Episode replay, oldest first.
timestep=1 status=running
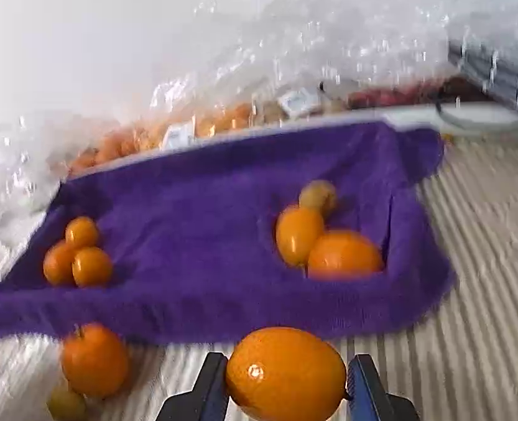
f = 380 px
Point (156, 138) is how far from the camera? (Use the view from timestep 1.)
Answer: 49.9cm
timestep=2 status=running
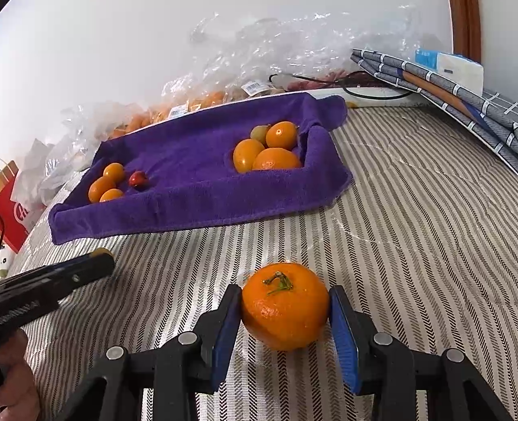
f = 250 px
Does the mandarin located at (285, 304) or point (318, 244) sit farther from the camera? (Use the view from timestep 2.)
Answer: point (318, 244)
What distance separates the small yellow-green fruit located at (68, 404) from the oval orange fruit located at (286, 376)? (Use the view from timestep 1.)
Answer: 16.0cm
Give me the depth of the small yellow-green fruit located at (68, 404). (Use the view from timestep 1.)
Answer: 18.2cm
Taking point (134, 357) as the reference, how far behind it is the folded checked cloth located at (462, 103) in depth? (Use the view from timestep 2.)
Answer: 13.0cm
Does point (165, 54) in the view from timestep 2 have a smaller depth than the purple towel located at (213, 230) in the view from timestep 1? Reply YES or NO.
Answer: NO
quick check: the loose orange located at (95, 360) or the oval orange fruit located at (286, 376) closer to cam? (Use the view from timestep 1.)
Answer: the oval orange fruit
